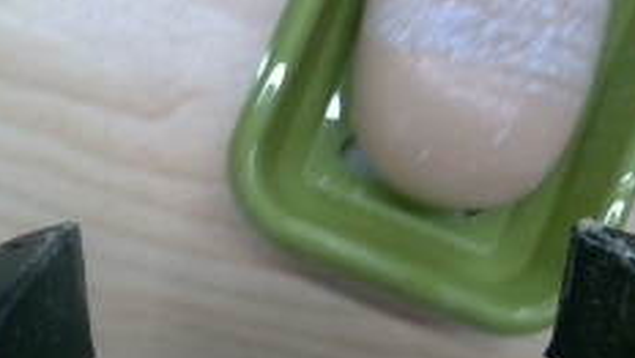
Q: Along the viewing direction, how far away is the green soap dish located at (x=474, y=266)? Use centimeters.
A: 15.8
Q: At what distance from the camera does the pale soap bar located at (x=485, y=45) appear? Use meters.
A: 0.138
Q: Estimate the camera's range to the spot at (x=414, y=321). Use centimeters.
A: 17.5
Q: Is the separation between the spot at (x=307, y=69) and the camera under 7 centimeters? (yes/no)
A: No.
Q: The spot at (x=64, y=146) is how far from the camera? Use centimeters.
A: 16.9
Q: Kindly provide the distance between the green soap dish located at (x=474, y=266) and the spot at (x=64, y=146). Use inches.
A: 4.7
